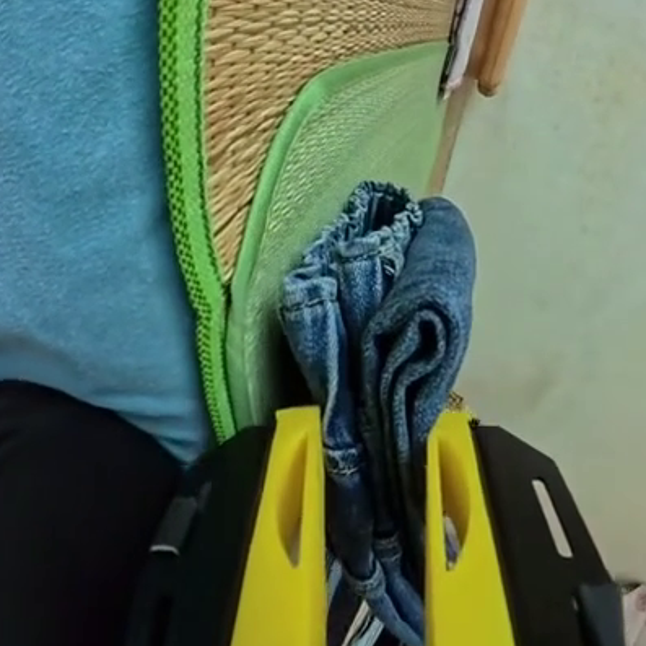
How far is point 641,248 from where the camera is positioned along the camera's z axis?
134.0cm

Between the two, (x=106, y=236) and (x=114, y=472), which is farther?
(x=114, y=472)

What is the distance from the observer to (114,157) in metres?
0.17

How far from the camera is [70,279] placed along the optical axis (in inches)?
7.96

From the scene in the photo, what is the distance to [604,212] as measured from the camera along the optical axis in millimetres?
1343

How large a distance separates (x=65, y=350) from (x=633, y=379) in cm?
199.9

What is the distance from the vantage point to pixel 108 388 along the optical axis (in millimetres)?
262

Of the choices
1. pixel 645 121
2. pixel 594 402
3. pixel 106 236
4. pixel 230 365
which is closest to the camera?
pixel 106 236

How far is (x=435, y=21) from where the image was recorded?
58.5 centimetres

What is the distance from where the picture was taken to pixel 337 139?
369mm

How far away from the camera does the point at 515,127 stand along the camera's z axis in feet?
4.36

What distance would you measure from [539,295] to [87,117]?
1717 mm

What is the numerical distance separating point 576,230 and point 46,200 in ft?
5.26

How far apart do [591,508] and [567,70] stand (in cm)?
215.6

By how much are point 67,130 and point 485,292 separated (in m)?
1.71

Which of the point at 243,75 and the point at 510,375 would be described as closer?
the point at 243,75

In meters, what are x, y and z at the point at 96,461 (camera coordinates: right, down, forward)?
(-0.146, 0.081, 0.265)

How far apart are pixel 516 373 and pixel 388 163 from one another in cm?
151.0

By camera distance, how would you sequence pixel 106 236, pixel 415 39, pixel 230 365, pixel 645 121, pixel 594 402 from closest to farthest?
pixel 106 236 < pixel 230 365 < pixel 415 39 < pixel 645 121 < pixel 594 402

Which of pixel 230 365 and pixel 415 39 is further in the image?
pixel 415 39

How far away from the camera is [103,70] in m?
0.14

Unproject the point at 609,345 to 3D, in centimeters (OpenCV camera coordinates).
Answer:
(112.5, 4.6, 159.2)

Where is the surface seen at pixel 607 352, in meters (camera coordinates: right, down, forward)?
(1.134, 0.074, 1.613)
